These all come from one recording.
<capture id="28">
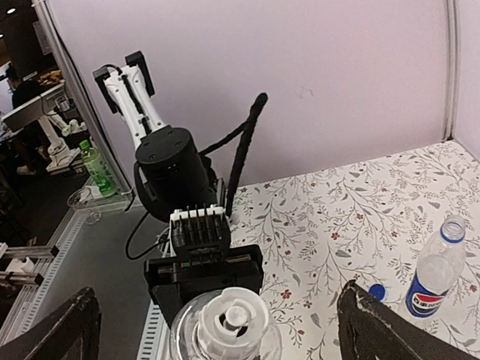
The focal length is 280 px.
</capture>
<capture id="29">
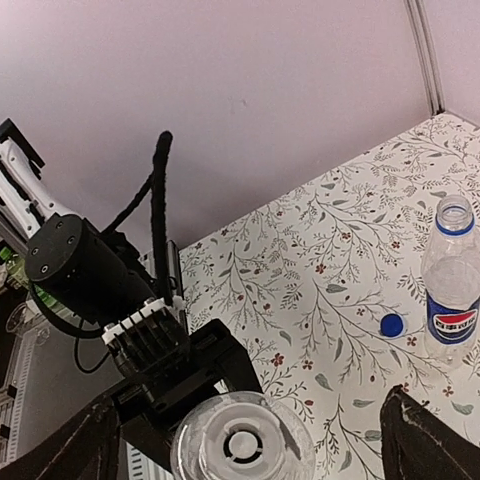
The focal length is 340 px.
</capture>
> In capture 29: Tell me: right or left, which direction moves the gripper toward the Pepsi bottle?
right
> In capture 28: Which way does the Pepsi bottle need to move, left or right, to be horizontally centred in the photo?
left
